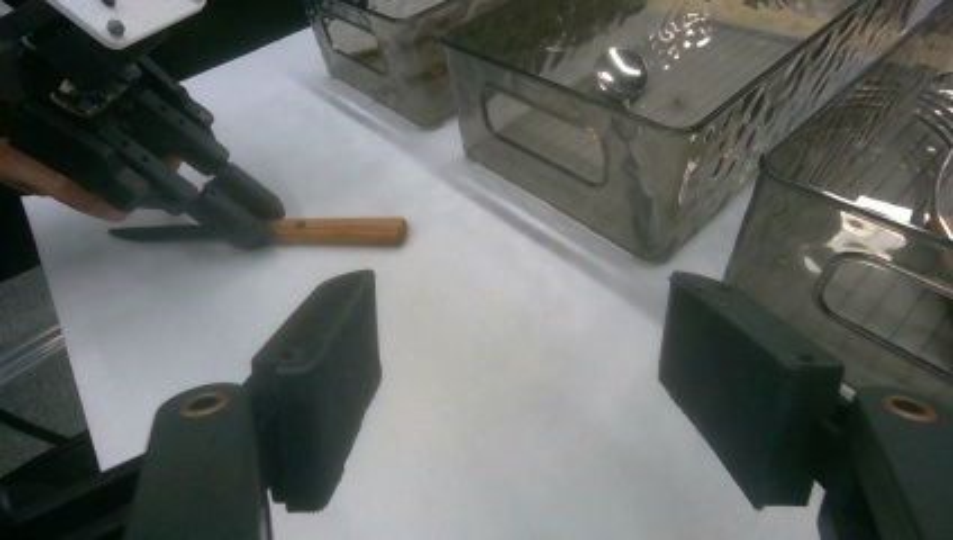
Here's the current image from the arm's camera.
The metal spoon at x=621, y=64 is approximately 3.6cm in width.
